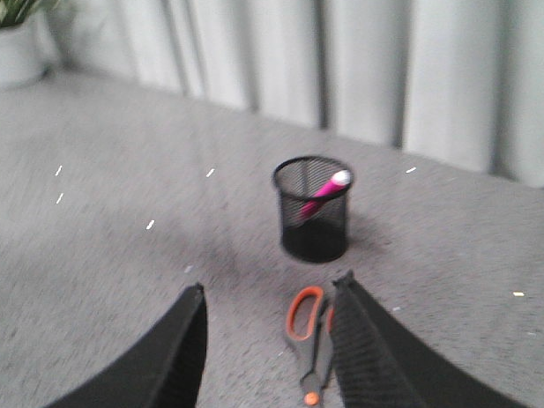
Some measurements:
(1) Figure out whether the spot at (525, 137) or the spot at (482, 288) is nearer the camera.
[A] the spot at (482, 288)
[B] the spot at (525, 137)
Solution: A
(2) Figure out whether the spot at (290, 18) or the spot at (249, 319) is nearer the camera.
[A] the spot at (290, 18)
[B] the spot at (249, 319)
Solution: B
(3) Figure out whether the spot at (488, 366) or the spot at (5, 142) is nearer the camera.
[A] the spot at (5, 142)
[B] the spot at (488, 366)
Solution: B
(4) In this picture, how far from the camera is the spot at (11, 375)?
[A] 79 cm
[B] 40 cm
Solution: B
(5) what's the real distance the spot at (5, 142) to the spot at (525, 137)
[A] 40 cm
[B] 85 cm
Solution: B
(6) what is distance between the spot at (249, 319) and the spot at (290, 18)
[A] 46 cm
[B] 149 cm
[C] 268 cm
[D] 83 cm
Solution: A
